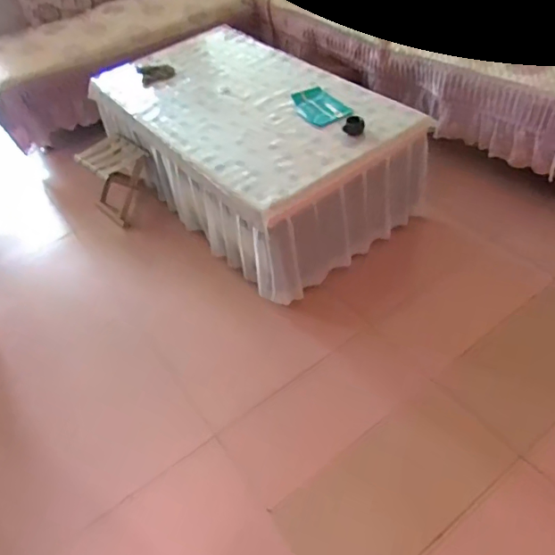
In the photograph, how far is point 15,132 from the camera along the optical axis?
231.0 cm

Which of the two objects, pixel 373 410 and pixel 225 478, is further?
pixel 373 410

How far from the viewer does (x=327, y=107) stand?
1735mm

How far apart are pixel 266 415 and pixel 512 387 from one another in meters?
0.77

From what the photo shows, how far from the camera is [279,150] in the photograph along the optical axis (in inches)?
60.68

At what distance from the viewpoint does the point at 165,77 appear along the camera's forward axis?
6.382ft

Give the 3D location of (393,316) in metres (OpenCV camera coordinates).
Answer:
(0.446, 0.149, 1.907)

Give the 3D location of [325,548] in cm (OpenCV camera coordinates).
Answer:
(13.1, 74.4, 136.6)

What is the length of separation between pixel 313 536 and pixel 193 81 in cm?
165.2

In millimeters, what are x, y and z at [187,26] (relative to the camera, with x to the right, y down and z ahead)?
(-462, -1293, 2561)

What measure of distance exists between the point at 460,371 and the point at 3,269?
1733 millimetres

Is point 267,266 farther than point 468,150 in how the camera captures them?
No

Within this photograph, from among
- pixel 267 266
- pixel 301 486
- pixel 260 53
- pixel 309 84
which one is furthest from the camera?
pixel 260 53

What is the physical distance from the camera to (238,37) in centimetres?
213.1

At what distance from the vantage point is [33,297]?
195.7 cm

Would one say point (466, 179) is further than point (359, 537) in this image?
Yes

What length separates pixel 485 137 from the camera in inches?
74.39

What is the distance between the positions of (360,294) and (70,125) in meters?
1.69

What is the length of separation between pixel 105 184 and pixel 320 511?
1436 mm

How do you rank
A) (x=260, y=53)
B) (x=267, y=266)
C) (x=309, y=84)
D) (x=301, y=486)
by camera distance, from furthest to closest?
(x=260, y=53) > (x=309, y=84) > (x=267, y=266) > (x=301, y=486)

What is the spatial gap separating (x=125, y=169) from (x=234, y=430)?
1.12m

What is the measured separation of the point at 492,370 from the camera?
1.58 meters

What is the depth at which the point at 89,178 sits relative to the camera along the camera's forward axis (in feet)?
6.65
